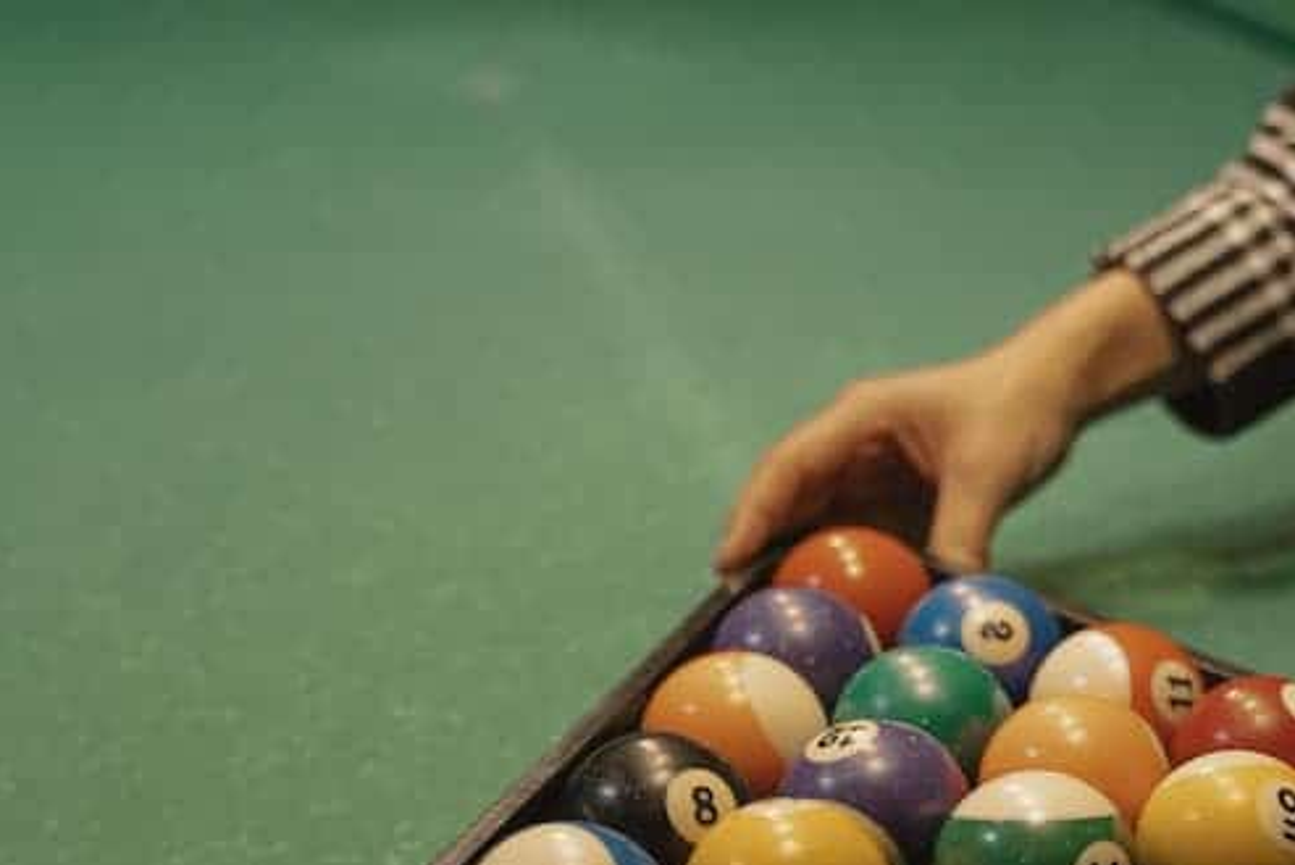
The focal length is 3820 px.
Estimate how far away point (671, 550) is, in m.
1.480
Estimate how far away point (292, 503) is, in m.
1.519
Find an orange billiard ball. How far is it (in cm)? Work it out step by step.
Position in the image: (1080, 748)
Edge pixels: (996, 734), (1164, 763)
Size in pixels = √((1164 - 996)² + (763 - 734)²) = 170 px
Physical size ≈ 5.2 cm
Depth = focal length × physical size / size in pixels = 3820 × 5.2 / 170 = 116.8 cm
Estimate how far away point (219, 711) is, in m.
1.293
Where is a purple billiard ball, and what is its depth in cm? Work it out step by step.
Position in the image: (883, 779)
Edge pixels: (799, 753), (960, 803)
Size in pixels = √((960 - 799)² + (803 - 753)²) = 169 px
Physical size ≈ 4.9 cm
Depth = focal length × physical size / size in pixels = 3820 × 4.9 / 169 = 110.8 cm
